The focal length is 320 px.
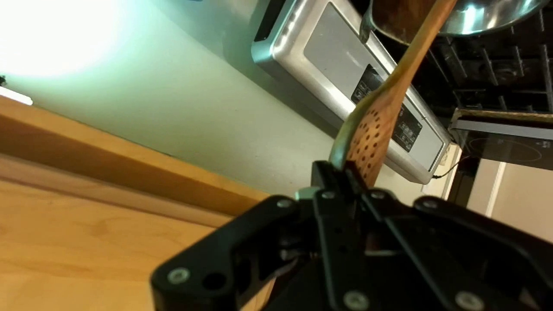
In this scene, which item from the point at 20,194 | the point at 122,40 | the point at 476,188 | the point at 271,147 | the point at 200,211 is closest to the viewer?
the point at 20,194

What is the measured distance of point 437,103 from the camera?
1058 mm

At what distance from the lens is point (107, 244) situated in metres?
0.19

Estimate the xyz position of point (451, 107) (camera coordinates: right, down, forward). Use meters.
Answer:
(0.579, -0.163, 1.062)

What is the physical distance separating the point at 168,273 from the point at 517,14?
2.104 ft

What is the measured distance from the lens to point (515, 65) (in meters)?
0.72

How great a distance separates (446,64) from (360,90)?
31.9 centimetres

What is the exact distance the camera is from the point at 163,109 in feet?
1.73

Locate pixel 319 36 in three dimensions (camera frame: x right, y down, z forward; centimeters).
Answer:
(6.9, -20.4, 54.2)

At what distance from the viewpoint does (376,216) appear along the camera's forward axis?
0.372 feet

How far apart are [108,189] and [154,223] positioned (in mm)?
37

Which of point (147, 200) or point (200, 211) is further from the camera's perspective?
point (200, 211)

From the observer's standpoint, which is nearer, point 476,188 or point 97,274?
point 97,274

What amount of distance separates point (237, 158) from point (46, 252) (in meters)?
0.47

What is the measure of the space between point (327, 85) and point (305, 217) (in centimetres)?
49.6

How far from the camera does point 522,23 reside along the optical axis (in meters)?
0.59

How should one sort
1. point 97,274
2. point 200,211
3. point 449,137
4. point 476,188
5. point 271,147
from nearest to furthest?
point 97,274 → point 200,211 → point 271,147 → point 449,137 → point 476,188

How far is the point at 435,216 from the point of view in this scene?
113mm

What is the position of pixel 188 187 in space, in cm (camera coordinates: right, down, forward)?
(-7.1, 2.4, 24.7)

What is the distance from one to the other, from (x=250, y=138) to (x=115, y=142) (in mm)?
450

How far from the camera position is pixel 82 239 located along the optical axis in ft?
0.59

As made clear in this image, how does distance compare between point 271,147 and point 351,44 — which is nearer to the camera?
point 351,44

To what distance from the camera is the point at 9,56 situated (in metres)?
0.40
